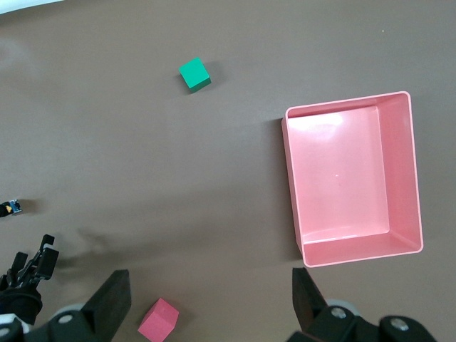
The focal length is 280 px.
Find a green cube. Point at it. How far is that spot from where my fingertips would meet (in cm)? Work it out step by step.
Where the fingertips would meet: at (211, 272), depth: about 16.4 cm
Green cube: at (195, 75), depth: about 57.1 cm
Forward = object depth - fingertip depth = 57.1 - 16.4 = 40.7 cm
Right of the fingertips: about -6.0 cm
Down from the fingertips: about -26.1 cm
Total distance = sqrt(forward^2 + right^2 + down^2) = sqrt(40.7^2 + (-6.0)^2 + (-26.1)^2) = 48.7 cm
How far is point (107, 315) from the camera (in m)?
0.122
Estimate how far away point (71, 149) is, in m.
0.636
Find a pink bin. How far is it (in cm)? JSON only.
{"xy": [350, 147], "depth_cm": 62.7}
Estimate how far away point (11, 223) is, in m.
0.652
